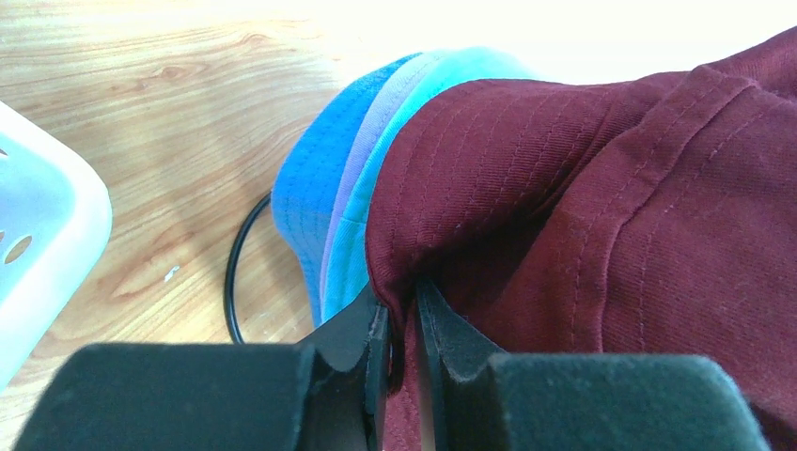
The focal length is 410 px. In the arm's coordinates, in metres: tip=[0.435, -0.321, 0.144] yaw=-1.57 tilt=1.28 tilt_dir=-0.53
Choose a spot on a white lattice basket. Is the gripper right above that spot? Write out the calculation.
White lattice basket: pixel (54, 192)
Going straight down, the gripper lands at: (403, 279)
Offset right in the image ≈ -0.091 m
Offset up in the image ≈ 0.020 m
Image right, in the arm's axes = (cos(yaw), sin(yaw)) = (cos(-1.57), sin(-1.57)) = (0.001, -1.000)
Image up, in the arm's axes = (-sin(yaw), cos(yaw)) = (1.000, 0.001)
Move = offset right * image right + offset up * image up = -0.091 * (0.001, -1.000) + 0.020 * (1.000, 0.001) = (0.020, 0.091) m
Goal = tip + move = (0.435, -0.321) + (0.020, 0.091) = (0.455, -0.230) m
Length of the move = sqrt(0.020^2 + 0.091^2) = 0.093 m
Lined up (within 0.02 m)? 0.093 >= 0.02, so no
